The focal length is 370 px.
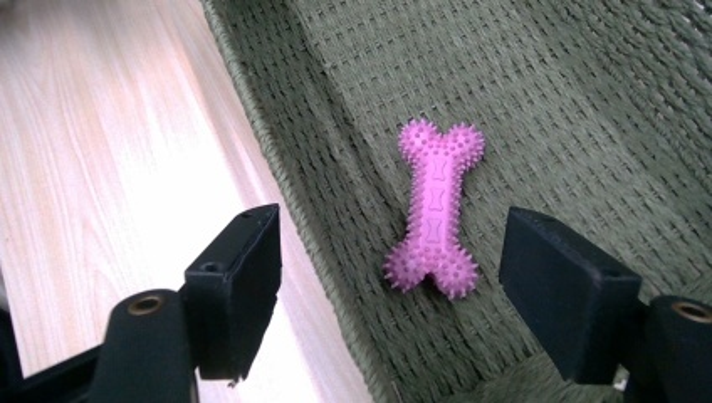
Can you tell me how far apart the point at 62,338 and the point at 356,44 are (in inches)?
12.47

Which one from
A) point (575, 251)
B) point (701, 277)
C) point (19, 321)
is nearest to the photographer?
point (575, 251)

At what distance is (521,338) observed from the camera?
9.09 inches

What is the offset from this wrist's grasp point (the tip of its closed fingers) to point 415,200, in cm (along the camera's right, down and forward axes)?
(3.0, -0.7, 12.5)

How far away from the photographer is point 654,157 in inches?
10.14

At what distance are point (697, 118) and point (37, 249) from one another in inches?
19.72

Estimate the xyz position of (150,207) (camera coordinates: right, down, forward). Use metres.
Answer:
(-0.161, 0.005, 0.285)

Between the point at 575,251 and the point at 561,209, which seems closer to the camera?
the point at 575,251

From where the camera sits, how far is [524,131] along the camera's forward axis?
271mm

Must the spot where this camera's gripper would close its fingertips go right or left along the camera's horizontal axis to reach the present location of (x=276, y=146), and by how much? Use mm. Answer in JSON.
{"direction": "left", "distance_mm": 42}

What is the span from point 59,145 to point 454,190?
0.327 meters

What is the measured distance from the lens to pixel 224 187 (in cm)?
28.4

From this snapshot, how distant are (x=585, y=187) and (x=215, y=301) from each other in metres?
0.267

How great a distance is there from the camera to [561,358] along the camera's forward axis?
0.076 metres

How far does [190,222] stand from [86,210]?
0.090 metres

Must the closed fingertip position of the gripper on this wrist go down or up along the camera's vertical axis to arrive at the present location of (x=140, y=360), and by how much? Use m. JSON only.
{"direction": "down", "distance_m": 0.017}

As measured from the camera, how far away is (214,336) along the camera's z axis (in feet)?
0.231

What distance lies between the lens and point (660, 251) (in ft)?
0.783

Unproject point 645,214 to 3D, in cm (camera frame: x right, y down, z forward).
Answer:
(19.7, 0.9, 24.6)

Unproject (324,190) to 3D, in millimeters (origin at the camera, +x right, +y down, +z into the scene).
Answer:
(-22, -8, 271)

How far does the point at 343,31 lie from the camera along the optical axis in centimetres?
31.1

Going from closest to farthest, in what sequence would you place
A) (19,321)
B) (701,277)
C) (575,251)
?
(575,251) → (701,277) → (19,321)

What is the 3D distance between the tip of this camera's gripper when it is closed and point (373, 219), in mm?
149

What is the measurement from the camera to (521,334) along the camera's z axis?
0.758ft

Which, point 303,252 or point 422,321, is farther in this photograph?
point 303,252

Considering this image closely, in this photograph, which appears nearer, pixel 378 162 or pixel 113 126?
pixel 378 162

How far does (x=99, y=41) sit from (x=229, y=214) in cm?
22.3
